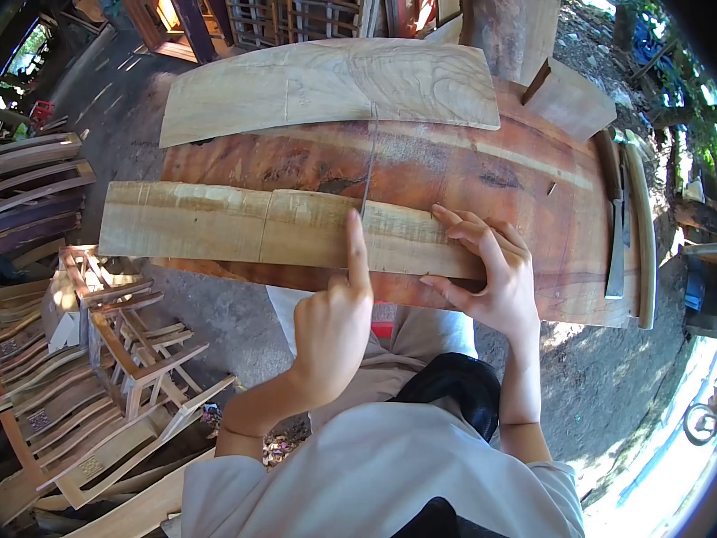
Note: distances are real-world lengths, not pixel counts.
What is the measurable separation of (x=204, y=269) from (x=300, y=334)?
18.4cm

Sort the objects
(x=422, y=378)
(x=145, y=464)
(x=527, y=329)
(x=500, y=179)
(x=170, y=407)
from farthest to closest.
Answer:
(x=170, y=407) > (x=145, y=464) > (x=422, y=378) > (x=500, y=179) > (x=527, y=329)

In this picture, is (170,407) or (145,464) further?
(170,407)

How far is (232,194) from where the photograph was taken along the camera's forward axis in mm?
291

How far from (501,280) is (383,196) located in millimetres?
155

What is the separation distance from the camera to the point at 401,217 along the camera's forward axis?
0.272 m

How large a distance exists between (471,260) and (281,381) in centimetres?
22.4

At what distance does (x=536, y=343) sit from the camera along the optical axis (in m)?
0.259

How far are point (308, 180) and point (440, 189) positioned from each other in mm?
151

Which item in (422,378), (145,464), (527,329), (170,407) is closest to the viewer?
(527,329)

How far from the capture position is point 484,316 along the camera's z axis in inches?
9.79

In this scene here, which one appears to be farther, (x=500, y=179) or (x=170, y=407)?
(x=170, y=407)

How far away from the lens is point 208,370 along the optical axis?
1.250 metres

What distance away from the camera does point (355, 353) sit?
0.225 metres

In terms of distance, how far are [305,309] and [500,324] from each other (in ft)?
0.619

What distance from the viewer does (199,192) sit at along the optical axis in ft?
0.969

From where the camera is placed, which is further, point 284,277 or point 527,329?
point 284,277

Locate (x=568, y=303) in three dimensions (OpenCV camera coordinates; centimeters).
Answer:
(27.1, 4.2, 27.4)

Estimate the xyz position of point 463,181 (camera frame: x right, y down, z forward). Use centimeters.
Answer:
(12.2, -10.0, 28.9)

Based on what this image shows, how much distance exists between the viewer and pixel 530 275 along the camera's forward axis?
22.7 centimetres

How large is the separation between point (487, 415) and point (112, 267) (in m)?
2.108

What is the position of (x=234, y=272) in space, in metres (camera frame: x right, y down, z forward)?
(-0.151, 0.005, 0.311)

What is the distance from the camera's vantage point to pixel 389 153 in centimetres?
29.6
